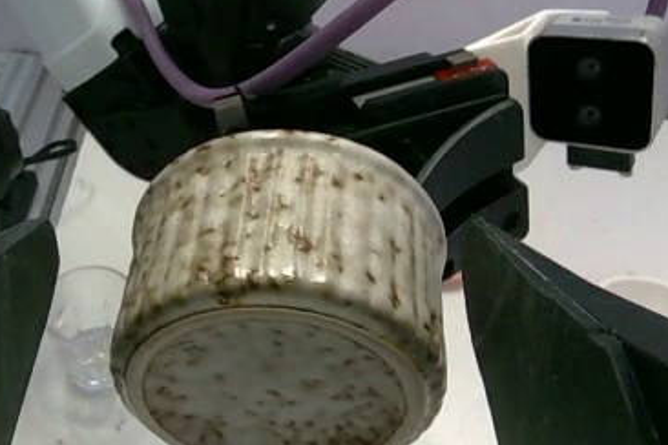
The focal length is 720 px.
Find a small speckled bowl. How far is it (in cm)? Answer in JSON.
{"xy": [280, 349], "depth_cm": 13.0}
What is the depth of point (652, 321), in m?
0.09
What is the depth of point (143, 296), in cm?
12.9
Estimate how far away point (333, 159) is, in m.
0.14
